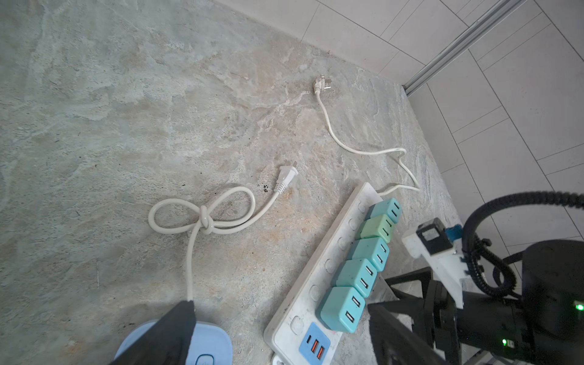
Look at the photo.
The front-to-back separation from pixel (125, 116) back to pixel (302, 137) is 13.0cm.
The depth at pixel (492, 73) is 56.7cm.
From the lens, pixel (311, 93) is about 44.4cm away.
